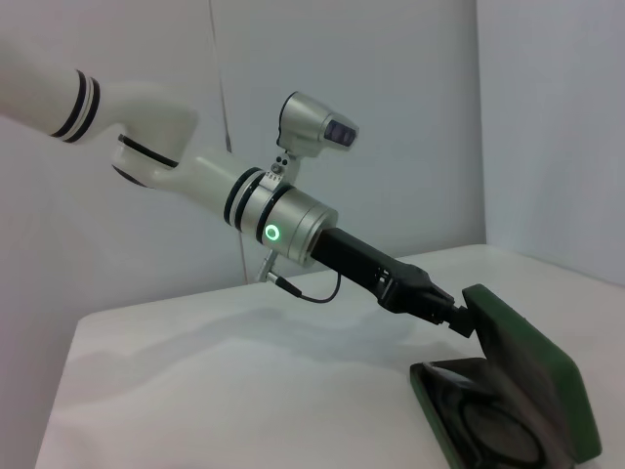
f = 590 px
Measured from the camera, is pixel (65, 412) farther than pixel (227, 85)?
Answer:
nope
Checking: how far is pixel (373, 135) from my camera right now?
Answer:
875 mm, roughly.
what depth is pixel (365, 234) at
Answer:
I'd say 914 mm.
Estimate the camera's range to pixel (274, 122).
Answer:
The depth is 824 mm.
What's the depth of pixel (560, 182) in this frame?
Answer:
Estimated at 765 mm.
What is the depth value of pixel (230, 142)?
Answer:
It's roughly 812 mm from the lens.
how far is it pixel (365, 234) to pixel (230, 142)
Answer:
Estimated: 253 mm.
